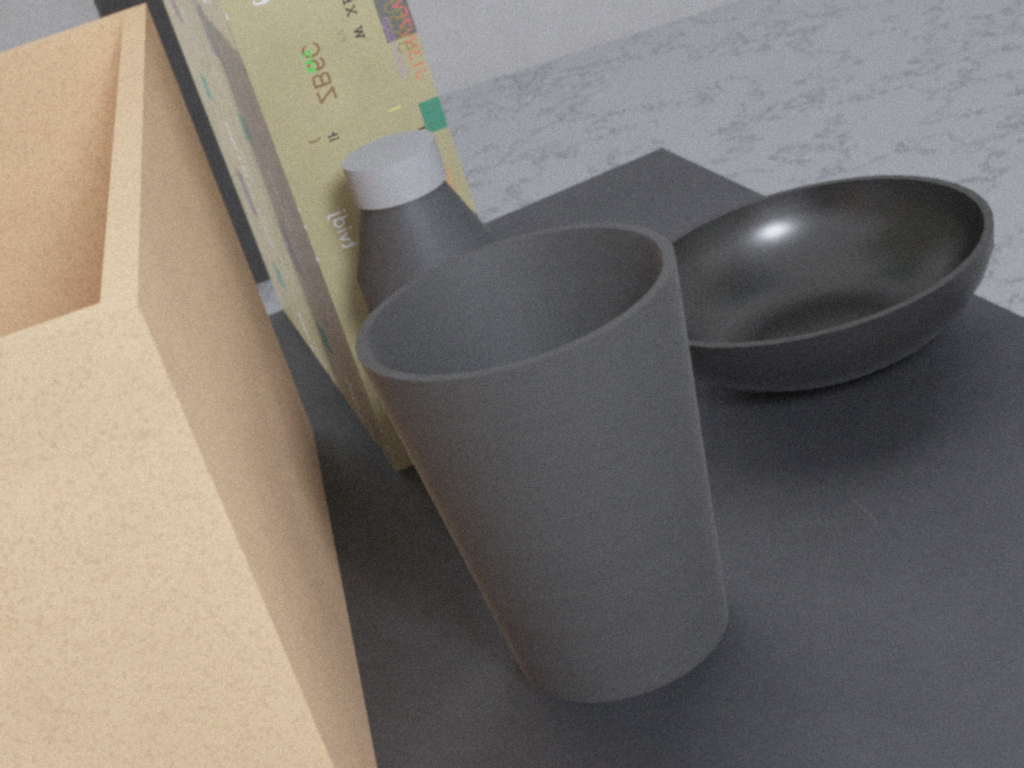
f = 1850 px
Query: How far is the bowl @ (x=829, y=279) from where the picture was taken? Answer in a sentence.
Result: The distance between the lens and the bowl @ (x=829, y=279) is 665 mm.
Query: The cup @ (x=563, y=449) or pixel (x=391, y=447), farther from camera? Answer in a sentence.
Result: Depth comparison of the cup @ (x=563, y=449) and pixel (x=391, y=447): the farther is pixel (x=391, y=447).
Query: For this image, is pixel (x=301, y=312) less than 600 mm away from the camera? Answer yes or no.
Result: no
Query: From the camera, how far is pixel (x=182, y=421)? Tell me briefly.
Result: The distance from the camera to pixel (x=182, y=421) is 366 mm.
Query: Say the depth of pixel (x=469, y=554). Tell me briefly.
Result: Pixel (x=469, y=554) lies at roughly 481 mm from the camera.
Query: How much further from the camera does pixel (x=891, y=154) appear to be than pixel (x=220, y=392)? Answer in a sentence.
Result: The depth offset of pixel (x=891, y=154) relative to pixel (x=220, y=392) is 2616 mm.
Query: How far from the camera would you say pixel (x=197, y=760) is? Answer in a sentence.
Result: As far as I can tell, pixel (x=197, y=760) is 396 mm from the camera.
